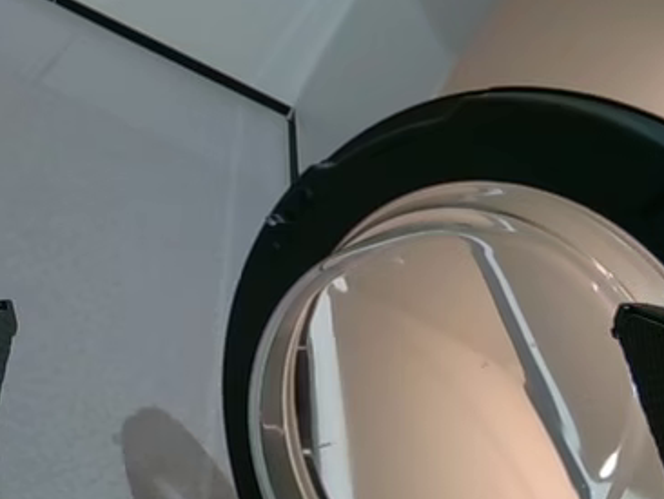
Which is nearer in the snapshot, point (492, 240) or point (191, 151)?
point (492, 240)

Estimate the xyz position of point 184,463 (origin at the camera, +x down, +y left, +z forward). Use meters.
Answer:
(0.256, 0.176, 0.830)

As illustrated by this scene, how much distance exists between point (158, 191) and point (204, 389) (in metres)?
0.458

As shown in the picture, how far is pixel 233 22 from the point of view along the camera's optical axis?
1.733 m

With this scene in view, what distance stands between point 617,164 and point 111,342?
710 millimetres

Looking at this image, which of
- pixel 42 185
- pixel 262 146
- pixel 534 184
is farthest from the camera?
pixel 262 146

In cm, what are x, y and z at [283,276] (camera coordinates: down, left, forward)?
(2.0, 3.6, 53.3)

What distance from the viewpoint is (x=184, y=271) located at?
112.2 cm

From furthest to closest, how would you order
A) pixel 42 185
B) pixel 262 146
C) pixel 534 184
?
pixel 262 146 → pixel 42 185 → pixel 534 184

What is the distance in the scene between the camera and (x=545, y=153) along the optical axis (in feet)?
1.295

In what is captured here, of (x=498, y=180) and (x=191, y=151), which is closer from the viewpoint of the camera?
(x=498, y=180)

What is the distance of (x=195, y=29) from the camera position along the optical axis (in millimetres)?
1732

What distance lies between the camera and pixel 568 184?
38.8cm

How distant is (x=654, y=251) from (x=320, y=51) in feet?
5.011

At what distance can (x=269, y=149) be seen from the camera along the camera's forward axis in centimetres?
168.0

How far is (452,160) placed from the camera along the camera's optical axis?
0.429m

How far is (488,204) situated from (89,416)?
57.6 centimetres

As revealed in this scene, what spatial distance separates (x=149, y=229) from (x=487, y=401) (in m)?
0.853

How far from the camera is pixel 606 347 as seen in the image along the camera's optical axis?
37.4 centimetres

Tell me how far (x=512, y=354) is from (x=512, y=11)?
26.15 inches

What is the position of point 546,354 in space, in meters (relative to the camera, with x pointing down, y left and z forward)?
(0.056, -0.112, 0.391)

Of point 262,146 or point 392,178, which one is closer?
point 392,178

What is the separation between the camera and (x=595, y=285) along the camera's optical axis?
0.380m
